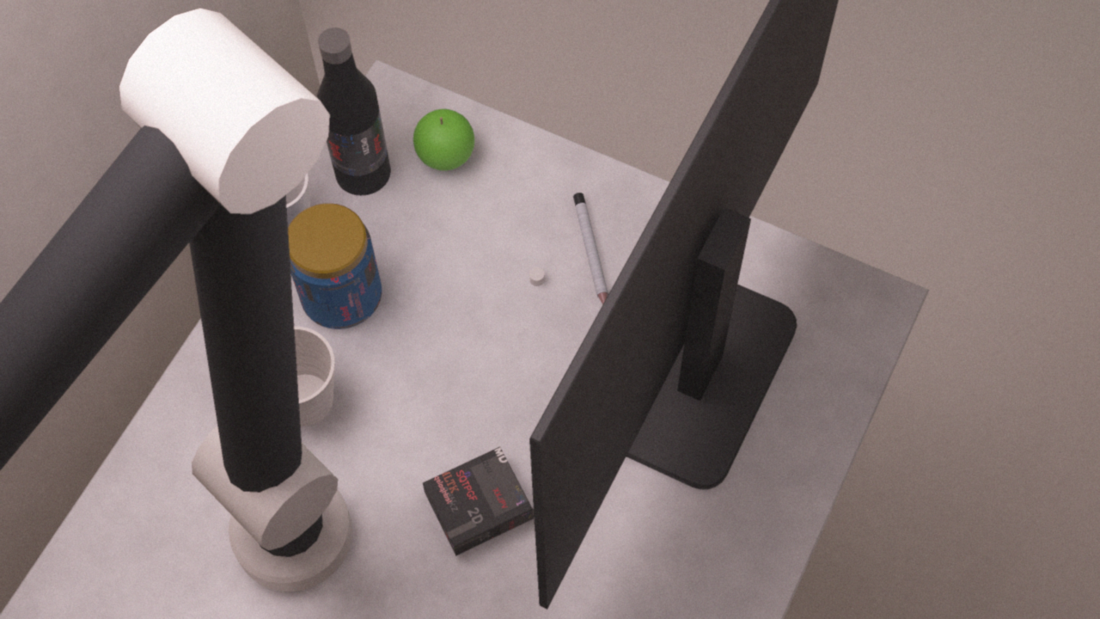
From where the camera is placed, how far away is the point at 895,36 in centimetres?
263.6

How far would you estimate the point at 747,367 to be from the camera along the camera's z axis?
153.3 centimetres

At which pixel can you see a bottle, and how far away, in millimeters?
(351, 119), 1515 millimeters

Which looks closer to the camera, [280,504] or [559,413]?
[559,413]

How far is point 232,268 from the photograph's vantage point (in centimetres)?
101.3

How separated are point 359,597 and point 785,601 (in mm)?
398

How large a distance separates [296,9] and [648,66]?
3.294ft

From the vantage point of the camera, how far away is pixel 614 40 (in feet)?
8.654

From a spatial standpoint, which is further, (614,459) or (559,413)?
(614,459)

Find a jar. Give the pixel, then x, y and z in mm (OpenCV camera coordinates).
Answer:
(333, 266), at (-205, -41, 1464)

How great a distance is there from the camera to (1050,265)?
2.430 metres

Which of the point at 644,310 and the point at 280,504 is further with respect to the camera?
the point at 280,504

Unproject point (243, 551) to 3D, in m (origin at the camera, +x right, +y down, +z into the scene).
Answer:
(-0.283, 0.224, 1.425)

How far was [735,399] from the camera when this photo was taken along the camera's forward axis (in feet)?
4.977

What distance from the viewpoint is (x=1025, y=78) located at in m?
2.593

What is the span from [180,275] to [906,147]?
1.305m

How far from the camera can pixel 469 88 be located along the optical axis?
2.596 m

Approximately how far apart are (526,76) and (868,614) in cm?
104.9

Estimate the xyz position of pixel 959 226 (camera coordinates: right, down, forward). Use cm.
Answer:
(65.5, -13.3, 246.4)
